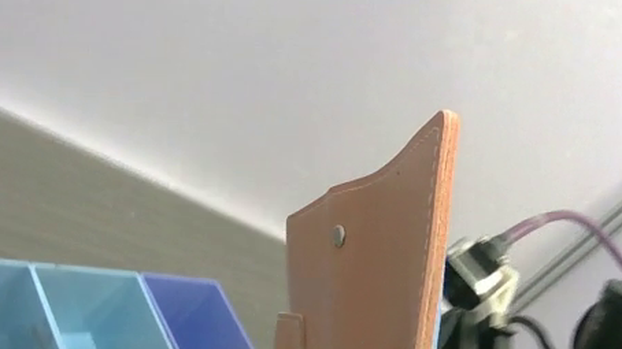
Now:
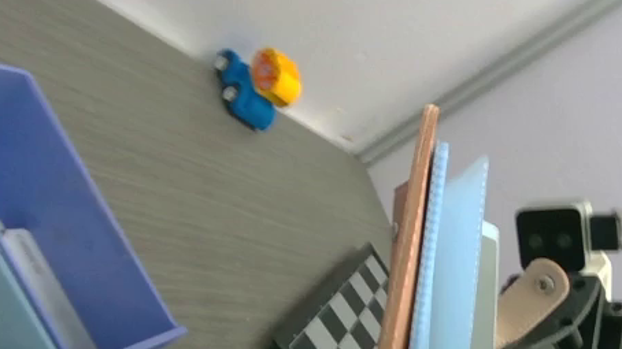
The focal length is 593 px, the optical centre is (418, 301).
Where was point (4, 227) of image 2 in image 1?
out of view
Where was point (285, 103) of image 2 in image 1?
hidden
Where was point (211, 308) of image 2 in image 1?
out of view
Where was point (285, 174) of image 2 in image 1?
hidden
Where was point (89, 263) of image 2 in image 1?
out of view
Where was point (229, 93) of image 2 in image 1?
hidden
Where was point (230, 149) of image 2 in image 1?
hidden
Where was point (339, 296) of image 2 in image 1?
out of view
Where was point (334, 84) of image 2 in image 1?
hidden
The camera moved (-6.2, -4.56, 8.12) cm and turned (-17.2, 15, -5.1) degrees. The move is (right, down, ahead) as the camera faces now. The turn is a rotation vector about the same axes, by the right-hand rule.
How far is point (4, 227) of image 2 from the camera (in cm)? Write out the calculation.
Match in image 1: out of view, so can't triangulate
Depth by eye ≈ 33.6 cm
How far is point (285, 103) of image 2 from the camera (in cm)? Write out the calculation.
Match in image 1: hidden, so can't triangulate
Depth by eye ≈ 66.0 cm
